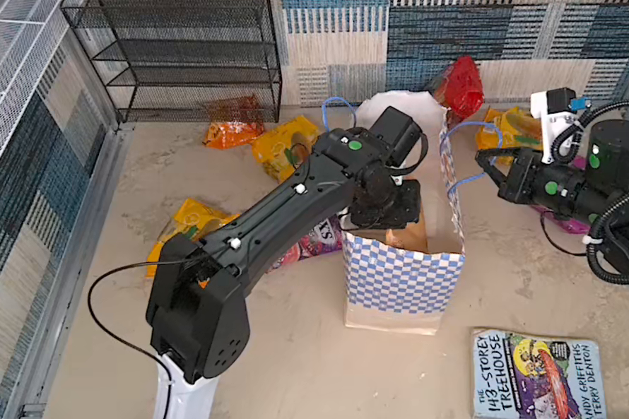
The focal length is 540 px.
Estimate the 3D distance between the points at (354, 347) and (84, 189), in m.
0.68
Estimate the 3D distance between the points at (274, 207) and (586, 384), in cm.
59.5
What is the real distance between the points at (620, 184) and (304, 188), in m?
0.33
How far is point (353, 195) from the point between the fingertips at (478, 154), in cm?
20.8
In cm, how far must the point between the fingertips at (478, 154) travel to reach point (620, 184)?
21.3
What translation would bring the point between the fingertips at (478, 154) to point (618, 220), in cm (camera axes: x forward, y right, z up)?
-18.2, 10.2, -7.0
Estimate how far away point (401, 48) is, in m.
1.16
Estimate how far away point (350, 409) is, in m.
0.83
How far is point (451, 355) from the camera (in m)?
0.88
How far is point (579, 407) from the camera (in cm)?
80.6
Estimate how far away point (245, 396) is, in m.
0.84
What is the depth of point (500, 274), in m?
0.98
